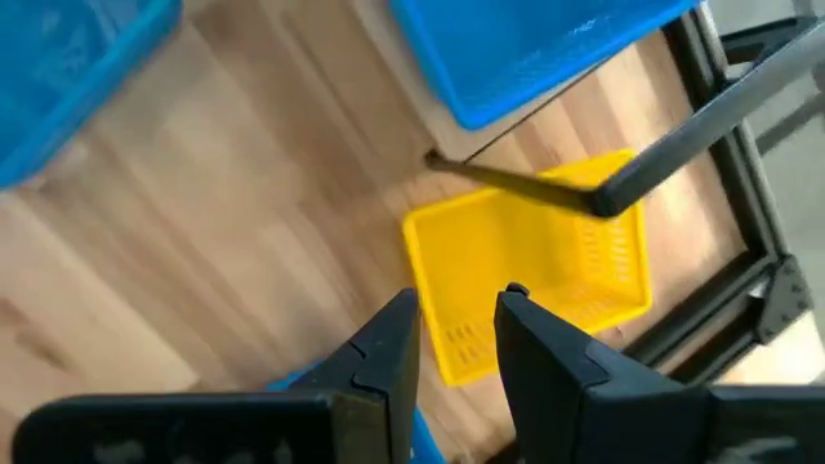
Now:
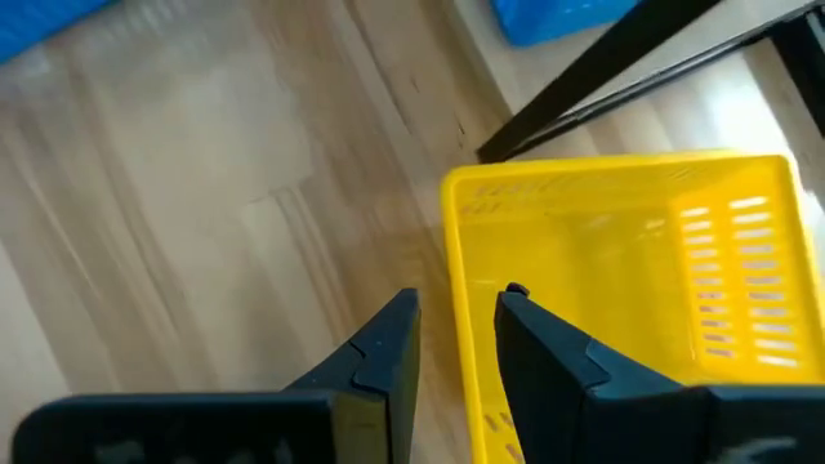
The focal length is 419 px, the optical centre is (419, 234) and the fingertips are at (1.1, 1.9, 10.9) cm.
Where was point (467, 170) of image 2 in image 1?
[422, 210]
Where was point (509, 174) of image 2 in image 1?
[452, 205]
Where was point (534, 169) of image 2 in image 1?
[470, 200]
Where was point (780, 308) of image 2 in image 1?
[627, 263]
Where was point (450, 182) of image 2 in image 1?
[411, 218]
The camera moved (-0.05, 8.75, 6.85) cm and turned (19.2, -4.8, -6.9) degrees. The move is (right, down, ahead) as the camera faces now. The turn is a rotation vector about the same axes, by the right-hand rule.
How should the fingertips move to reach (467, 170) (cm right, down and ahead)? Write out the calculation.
Same point in image 1: (422, 210)
Lens distortion: small
Corrected for the turn = (422, 210) rotated by (-19.2, 4.8, 6.9) degrees = (452, 356)
Shift in y = 356 - 170 = 186 px
Pixels from centre = 356 - 234 = 122 px
Depth = (focal length * move down - pixels from centre * move ahead) / shift = (419 * 8.75 - 122 * 6.85) / 186 = (3666.25 - 835.7) / 186 = 2830.55 / 186 = 15.2 cm
Right of the camera = (x - centre x) * depth / focal length = (467 - 419) * 15.2 / 419 = 1.7 cm
Down from the camera = (y - centre y) * depth / focal length = (170 - 234) * 15.2 / 419 = -2.3 cm
From the fingertips = (right, down, depth) - fingertips = (1.7, -2.3, 15.2) - (1.1, 1.9, 10.9) = (0.6, -4.2, 4.3) cm
Between the fingers? no
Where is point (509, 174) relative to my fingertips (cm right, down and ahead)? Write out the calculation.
Same point in image 1: (452, 205)
Lens distortion: small
Corrected for the turn = (452, 205) rotated by (-19.2, 4.8, 6.9) degrees = (484, 355)
Shift in y = 355 - 174 = 181 px
Pixels from centre = 355 - 234 = 121 px
Depth = (focal length * move down - pixels from centre * move ahead) / shift = (419 * 8.75 - 121 * 6.85) / 181 = (3666.25 - 828.85) / 181 = 2837.4 / 181 = 15.7 cm
Right of the camera = (x - centre x) * depth / focal length = (509 - 419) * 15.7 / 419 = 3.4 cm
Down from the camera = (y - centre y) * depth / focal length = (174 - 234) * 15.7 / 419 = -2.2 cm
From the fingertips = (right, down, depth) - fingertips = (3.4, -2.2, 15.7) - (1.1, 1.9, 10.9) = (2.3, -4.1, 4.8) cm
Between the fingers? no
